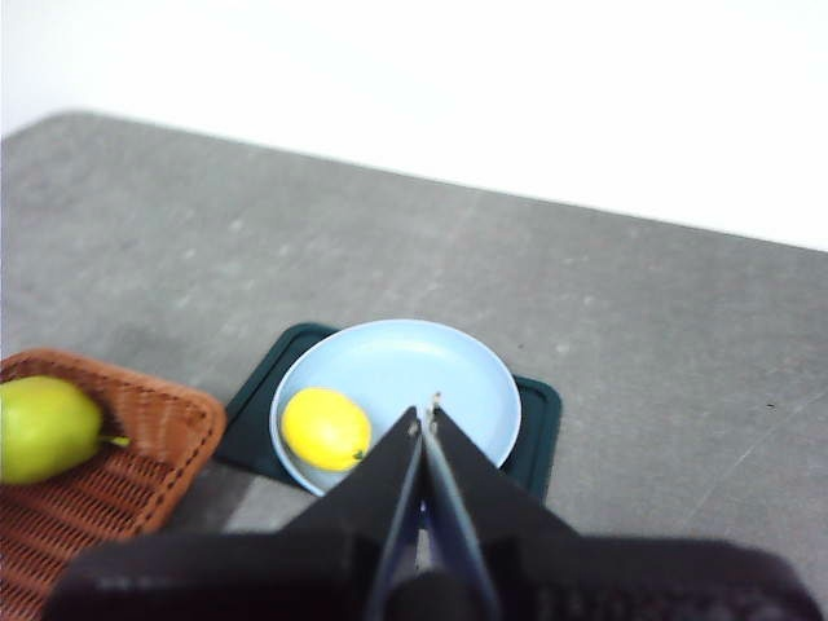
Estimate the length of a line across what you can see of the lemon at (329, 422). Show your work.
Physical span ≈ 5.4 cm
Edges: (304, 461), (346, 398)
Span in pixels = √((346 - 304)² + (461 - 398)²) = 76 px
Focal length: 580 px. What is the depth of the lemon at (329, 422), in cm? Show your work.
Depth = focal length · physical span / span in pixels = 580 · 5.4 / 76 = 41.2 cm
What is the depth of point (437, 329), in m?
0.536
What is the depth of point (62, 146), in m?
0.835
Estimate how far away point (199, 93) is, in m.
0.847
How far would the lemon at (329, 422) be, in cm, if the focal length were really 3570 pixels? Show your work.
Depth = focal length · physical span / span in pixels = 3570 · 5.4 / 76 = 253.7 cm
